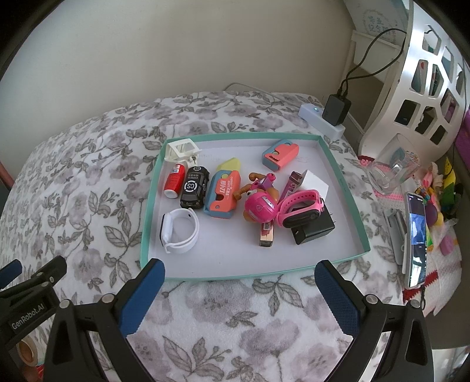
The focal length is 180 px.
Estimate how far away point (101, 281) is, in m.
0.19
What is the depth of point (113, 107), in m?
0.45
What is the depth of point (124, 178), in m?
0.28
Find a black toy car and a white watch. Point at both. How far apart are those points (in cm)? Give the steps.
Black toy car: pixel (195, 191), depth ≈ 23.2 cm
White watch: pixel (179, 231), depth ≈ 23.4 cm
Gap across the image ≈ 5.8 cm
Depth gap = 23.4 - 23.2 = 0.2 cm
Total distance = sqrt(gap across the image^2 + depth gap^2) = sqrt(5.8^2 + 0.2^2) = 5.8 cm
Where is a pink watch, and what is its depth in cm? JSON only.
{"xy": [299, 210], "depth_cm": 19.8}
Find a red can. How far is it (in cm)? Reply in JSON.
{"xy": [174, 179], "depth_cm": 25.2}
